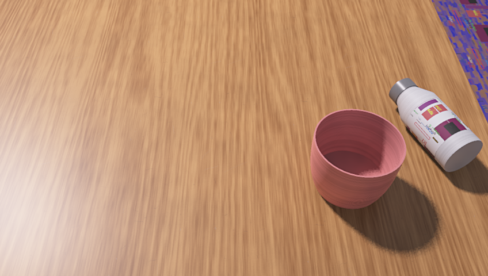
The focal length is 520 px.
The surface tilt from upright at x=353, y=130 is 5°.
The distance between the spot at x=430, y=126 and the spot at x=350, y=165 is 0.089 m.
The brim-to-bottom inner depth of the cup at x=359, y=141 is 0.053 m.
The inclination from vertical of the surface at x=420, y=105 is 55°.
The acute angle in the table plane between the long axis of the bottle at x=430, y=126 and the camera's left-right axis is 66°.
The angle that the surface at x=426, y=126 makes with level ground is 61°.
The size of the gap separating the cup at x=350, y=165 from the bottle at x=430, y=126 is 0.049 m.
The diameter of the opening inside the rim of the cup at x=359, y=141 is 0.081 m.
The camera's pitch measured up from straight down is 43°.
